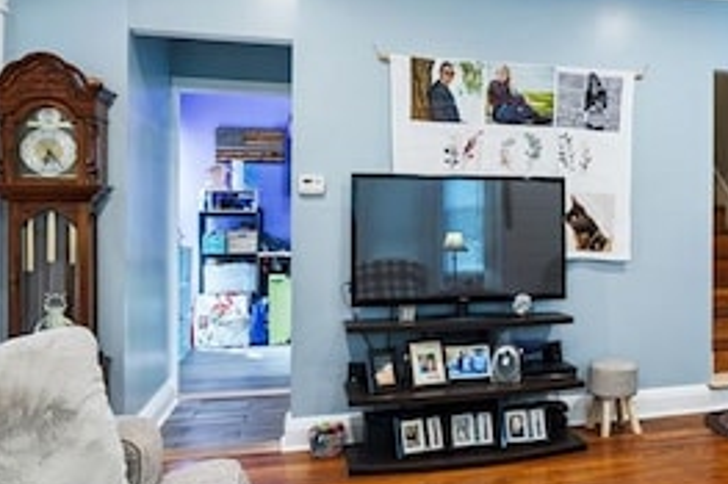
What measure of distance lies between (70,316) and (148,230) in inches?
35.3

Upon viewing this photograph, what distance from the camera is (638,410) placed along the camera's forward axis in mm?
3849

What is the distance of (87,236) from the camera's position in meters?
3.51

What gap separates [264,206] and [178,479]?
19.1 feet

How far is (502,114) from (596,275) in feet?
3.36

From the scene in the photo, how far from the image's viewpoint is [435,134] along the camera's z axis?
3695 millimetres

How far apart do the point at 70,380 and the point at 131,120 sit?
2.17 meters

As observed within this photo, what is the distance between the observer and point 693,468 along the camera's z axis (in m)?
3.07

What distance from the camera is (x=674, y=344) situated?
3.89 meters

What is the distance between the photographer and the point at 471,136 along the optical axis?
12.2 ft

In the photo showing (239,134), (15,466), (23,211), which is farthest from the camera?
(239,134)

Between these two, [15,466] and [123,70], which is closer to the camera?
[15,466]

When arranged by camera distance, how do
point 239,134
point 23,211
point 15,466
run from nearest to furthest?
point 15,466, point 23,211, point 239,134

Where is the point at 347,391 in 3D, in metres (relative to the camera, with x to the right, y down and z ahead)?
(-0.03, 0.70, 3.56)

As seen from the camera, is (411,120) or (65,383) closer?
(65,383)

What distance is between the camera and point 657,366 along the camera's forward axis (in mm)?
3886

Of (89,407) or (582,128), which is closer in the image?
(89,407)

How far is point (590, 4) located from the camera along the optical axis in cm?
379

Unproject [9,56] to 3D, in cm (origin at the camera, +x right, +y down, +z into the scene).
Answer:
(-145, -82, 360)

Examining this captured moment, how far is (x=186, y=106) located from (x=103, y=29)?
3818 millimetres

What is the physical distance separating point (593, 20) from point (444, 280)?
5.48 ft

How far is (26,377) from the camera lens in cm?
181

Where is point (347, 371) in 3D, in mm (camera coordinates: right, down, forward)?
(-34, 642, 3774)
